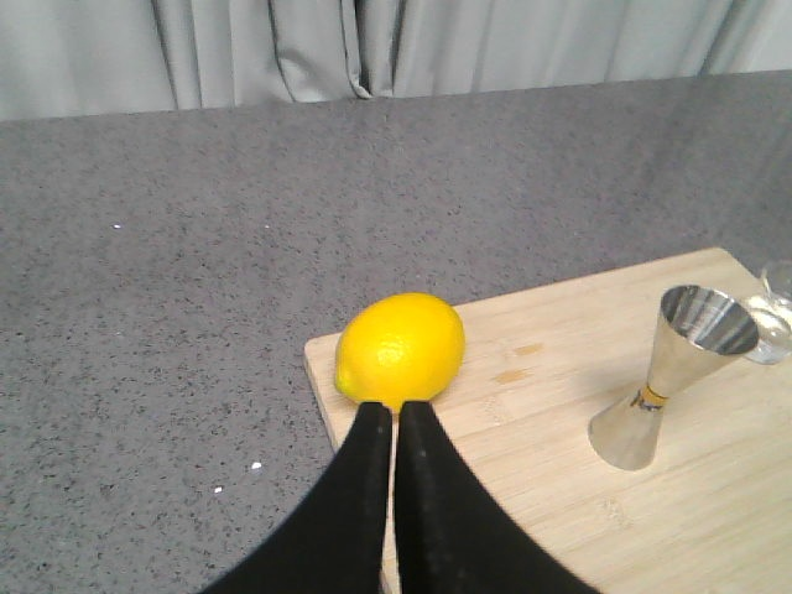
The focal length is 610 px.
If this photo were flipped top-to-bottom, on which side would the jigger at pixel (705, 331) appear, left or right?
Right.

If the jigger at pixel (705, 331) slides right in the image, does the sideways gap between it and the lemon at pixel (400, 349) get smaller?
No.

